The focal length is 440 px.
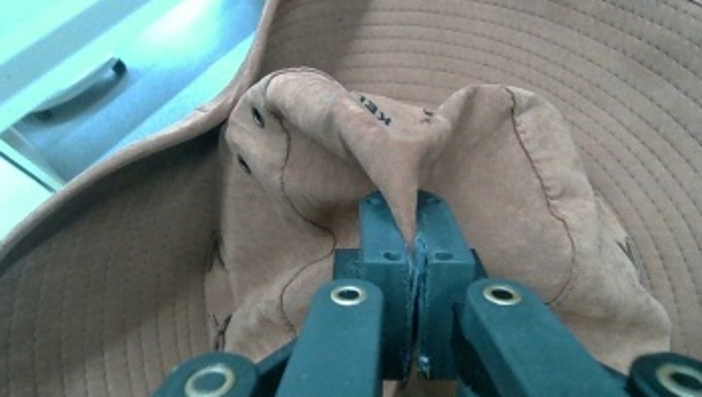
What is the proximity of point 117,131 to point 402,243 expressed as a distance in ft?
5.71

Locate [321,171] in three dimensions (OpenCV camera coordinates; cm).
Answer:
(-0.8, -0.8, 12.7)

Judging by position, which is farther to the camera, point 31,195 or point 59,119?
point 59,119

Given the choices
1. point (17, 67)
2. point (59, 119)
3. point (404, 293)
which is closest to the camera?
point (404, 293)

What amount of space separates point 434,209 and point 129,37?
59.52 inches

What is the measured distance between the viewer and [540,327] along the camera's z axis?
0.06m

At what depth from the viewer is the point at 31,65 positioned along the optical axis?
46.84 inches

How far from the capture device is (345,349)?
61 mm

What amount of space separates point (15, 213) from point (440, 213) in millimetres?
1549

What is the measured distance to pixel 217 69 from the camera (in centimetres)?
166.6

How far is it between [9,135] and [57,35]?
0.39 m

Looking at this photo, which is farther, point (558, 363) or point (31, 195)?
point (31, 195)

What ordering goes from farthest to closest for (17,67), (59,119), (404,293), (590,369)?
1. (59,119)
2. (17,67)
3. (404,293)
4. (590,369)

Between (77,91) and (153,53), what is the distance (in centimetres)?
33.0

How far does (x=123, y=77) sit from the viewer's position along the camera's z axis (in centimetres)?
176.3

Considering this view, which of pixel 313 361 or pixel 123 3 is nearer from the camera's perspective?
pixel 313 361

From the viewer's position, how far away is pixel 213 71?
1.67m

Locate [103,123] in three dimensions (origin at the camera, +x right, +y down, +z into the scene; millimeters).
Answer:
(-926, -281, 1630)

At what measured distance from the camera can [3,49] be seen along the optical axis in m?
1.12

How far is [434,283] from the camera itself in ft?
0.26

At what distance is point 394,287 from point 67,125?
1947 mm

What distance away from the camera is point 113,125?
1.61m

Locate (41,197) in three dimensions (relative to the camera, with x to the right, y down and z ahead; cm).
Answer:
(-93.1, -0.3, 130.7)
